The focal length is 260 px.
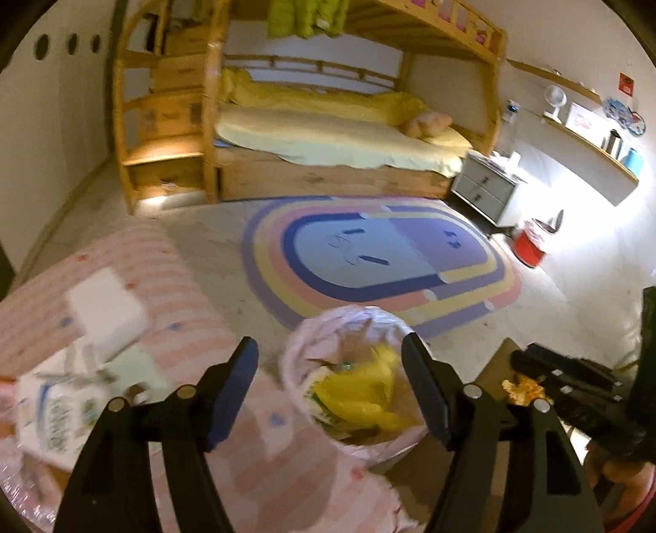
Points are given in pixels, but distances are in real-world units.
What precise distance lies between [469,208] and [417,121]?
0.790m

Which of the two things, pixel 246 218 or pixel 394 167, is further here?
pixel 394 167

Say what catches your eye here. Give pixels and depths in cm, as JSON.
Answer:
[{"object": "bunk bed", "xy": [330, 136], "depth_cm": 117.6}, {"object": "bin", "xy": [351, 372], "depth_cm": 46.2}, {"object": "pink bedding", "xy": [170, 288], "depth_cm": 25.6}]

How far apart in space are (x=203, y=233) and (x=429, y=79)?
251.5cm

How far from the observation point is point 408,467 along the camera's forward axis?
0.251m

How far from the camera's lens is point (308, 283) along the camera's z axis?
882 mm

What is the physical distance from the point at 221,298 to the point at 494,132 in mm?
2080

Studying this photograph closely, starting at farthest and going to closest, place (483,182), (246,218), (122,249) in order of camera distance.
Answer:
1. (483,182)
2. (246,218)
3. (122,249)

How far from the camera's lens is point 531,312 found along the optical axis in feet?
3.251

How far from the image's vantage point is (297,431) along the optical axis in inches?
7.12

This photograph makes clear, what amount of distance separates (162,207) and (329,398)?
1.207 meters

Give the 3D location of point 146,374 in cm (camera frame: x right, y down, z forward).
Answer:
(-15.5, 9.0, 16.6)

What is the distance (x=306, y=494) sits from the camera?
0.423 ft

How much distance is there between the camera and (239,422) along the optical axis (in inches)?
6.52

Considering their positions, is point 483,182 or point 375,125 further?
point 375,125

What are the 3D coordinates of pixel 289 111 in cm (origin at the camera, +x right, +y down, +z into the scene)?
(-28.0, -112.6, 162.0)

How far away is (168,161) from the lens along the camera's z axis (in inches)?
41.31

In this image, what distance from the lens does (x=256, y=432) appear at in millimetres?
163
